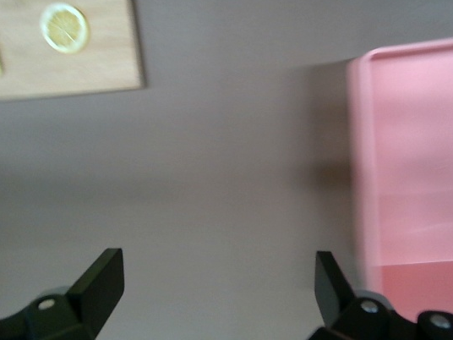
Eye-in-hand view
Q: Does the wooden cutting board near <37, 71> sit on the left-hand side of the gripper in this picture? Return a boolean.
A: true
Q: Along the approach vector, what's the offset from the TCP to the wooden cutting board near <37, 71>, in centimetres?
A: About 28.8 cm along the axis.
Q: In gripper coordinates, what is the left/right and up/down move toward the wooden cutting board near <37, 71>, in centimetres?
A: The gripper should go 26.3 cm to the left and 11.7 cm up.
